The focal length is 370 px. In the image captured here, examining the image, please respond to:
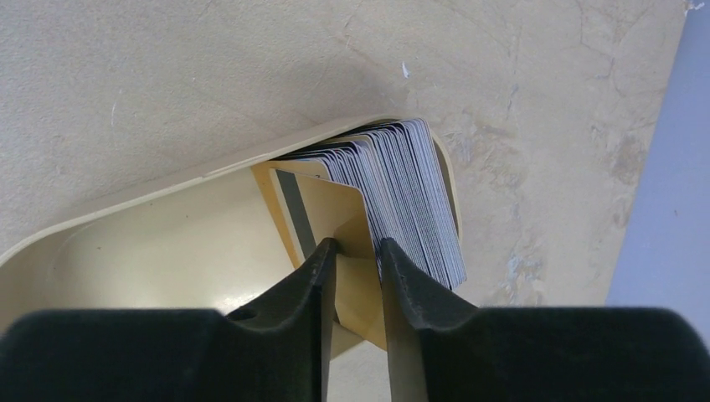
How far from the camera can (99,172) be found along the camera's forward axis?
147 mm

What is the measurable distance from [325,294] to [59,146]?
12.6cm

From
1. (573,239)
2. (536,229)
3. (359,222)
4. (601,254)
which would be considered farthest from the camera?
(601,254)

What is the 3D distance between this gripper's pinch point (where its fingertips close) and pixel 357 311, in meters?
0.028

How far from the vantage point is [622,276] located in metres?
0.368

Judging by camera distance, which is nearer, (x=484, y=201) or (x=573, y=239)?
(x=484, y=201)

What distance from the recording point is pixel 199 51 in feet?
0.510

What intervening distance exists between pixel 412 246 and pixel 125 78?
13.6cm

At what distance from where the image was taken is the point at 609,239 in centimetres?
34.3

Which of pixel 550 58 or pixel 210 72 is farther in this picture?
pixel 550 58

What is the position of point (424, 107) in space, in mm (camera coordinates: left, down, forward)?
(-37, -59, 216)

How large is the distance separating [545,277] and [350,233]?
0.242m

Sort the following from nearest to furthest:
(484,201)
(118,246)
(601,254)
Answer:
(118,246), (484,201), (601,254)

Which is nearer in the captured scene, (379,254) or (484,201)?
(379,254)

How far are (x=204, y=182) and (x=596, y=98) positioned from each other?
0.991 feet

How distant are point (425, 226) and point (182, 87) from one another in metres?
0.120

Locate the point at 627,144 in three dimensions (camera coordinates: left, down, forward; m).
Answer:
(-0.242, -0.057, 0.327)

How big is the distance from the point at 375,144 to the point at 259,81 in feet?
0.234

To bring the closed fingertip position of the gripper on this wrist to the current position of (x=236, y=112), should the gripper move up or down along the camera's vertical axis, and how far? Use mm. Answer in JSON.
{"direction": "up", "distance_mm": 59}

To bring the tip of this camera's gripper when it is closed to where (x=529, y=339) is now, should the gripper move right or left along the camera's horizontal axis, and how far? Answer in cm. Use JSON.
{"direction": "right", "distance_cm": 1.7}

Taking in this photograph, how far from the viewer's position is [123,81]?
0.145m

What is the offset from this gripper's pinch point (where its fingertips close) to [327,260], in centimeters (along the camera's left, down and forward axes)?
(0.9, 0.2, -3.5)

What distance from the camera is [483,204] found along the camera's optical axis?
0.837 ft

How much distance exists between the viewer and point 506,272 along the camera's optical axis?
28.0cm

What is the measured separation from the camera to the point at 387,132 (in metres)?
0.143

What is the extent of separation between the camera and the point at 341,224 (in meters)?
0.134

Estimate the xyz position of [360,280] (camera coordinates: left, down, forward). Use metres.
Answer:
(0.001, 0.028, 0.141)
